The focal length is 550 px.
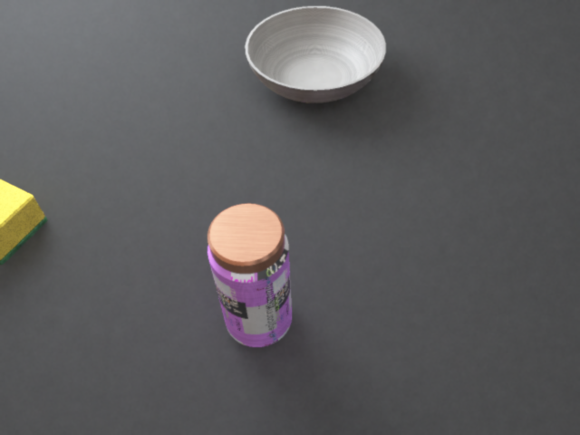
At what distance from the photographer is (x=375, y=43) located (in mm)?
687

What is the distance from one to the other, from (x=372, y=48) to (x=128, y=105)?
0.316 meters

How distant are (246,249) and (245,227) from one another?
0.019 m

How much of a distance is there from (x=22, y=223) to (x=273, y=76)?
34.4cm

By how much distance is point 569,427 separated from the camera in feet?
1.417

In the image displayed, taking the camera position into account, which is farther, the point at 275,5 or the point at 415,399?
the point at 275,5

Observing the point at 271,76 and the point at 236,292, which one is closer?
the point at 236,292

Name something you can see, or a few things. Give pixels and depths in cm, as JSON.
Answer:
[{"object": "bowl", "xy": [315, 53], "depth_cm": 73.2}, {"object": "jar", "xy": [251, 273], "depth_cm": 38.5}]

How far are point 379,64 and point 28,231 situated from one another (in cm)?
42.5

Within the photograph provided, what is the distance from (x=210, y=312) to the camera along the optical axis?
1.651 feet

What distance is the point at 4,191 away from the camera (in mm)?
547

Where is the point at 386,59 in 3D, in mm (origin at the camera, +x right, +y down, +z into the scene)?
(129, -211, 729)

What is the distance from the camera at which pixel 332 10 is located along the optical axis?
28.17 inches

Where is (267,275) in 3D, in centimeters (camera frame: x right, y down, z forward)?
(-1.6, 4.2, 39.2)

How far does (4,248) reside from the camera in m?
0.534

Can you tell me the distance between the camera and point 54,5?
833 mm

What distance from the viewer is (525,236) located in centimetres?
54.6

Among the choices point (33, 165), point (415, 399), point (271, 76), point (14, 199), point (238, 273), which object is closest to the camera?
point (238, 273)
